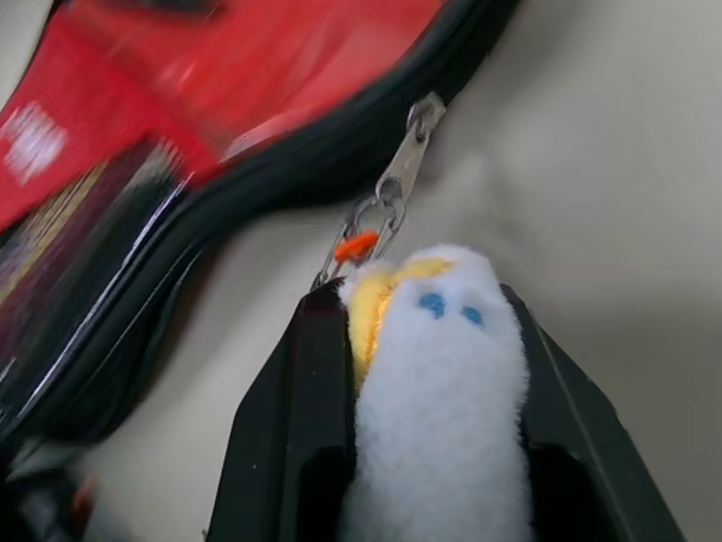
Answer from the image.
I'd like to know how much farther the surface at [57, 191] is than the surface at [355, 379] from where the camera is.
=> 10.2 centimetres
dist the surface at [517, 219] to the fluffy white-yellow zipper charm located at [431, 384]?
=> 8.1 centimetres
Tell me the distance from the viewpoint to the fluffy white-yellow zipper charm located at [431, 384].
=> 6.3 centimetres
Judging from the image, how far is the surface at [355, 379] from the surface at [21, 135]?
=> 17.7 centimetres
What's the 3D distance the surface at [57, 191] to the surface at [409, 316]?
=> 14.8 centimetres
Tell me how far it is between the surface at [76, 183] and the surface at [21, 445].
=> 8.2 centimetres
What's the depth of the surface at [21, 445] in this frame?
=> 16.4 centimetres
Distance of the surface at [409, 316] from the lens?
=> 6.9 centimetres
